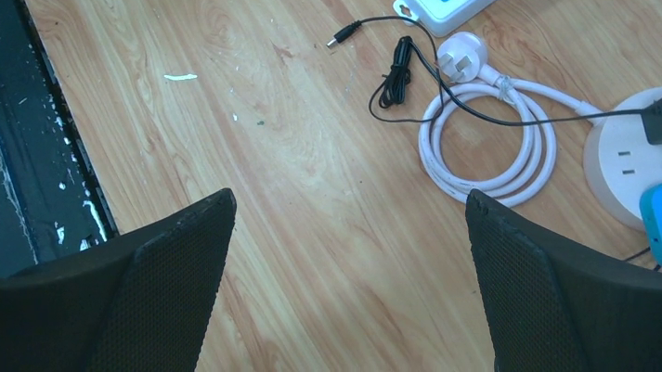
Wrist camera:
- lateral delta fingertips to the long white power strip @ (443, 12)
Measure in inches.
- right 2.6 inches
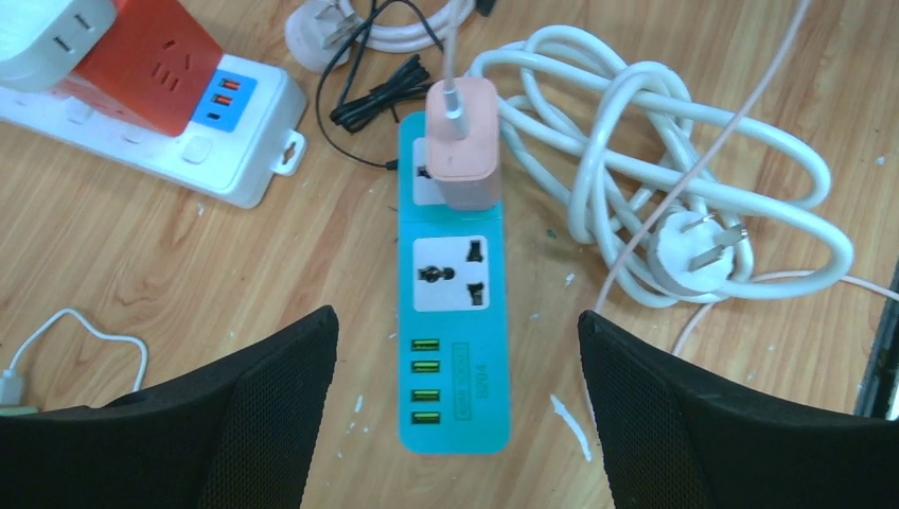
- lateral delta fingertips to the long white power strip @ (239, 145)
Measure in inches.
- left 4.7 inches
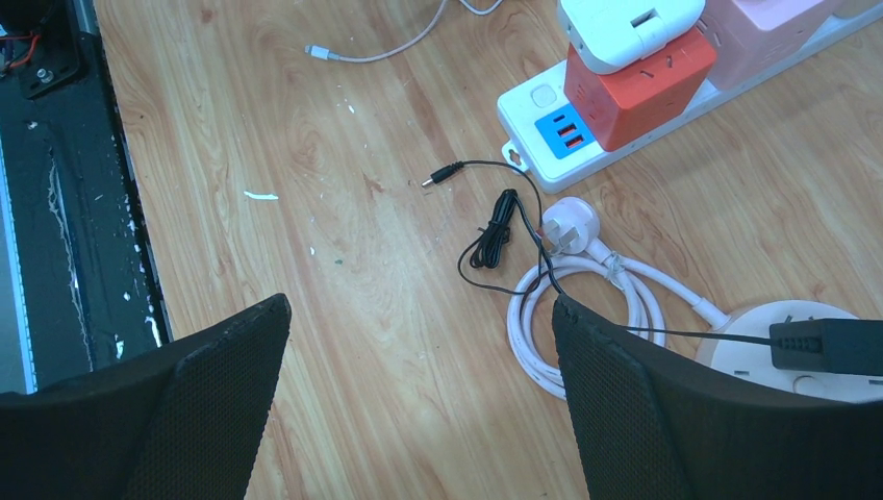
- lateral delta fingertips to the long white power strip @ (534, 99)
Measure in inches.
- right 2.9 inches
